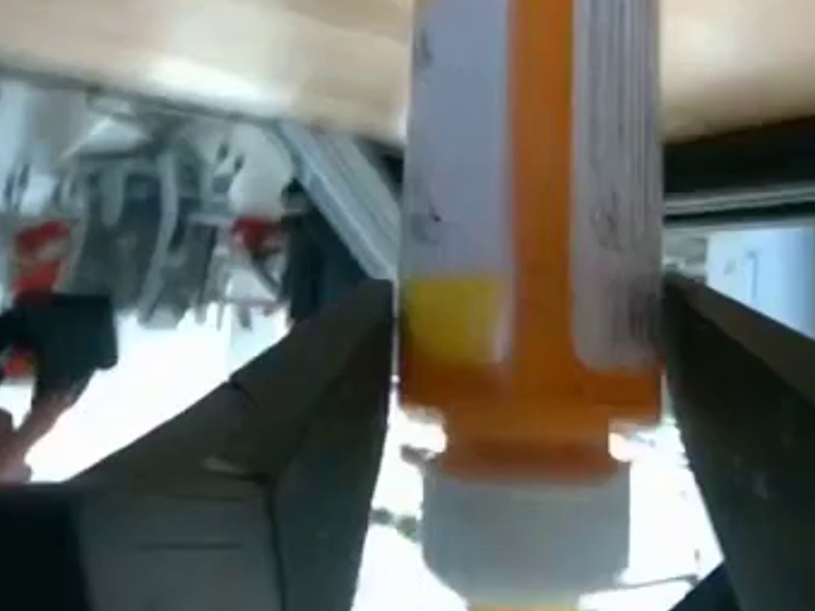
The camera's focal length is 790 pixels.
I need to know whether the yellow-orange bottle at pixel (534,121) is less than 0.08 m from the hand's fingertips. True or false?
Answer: true
